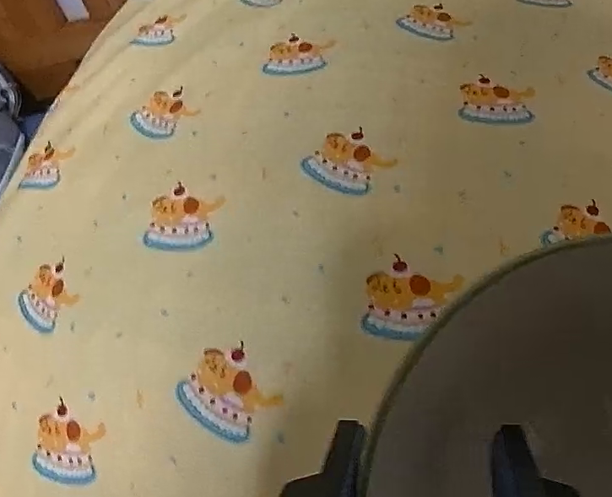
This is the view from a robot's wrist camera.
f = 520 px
The camera is separated from the point at (307, 191) by 23.7 cm.
Ranking the point at (137, 186) and the point at (286, 477) by depth, the farther comes out as the point at (137, 186).
Between the point at (310, 190) and the point at (387, 10), the one closer to the camera is the point at (310, 190).
The point at (551, 8) and the point at (307, 191) are 20.1 cm apart.
Of the two, the point at (551, 8) and the point at (477, 156), the one nearest the camera is the point at (477, 156).
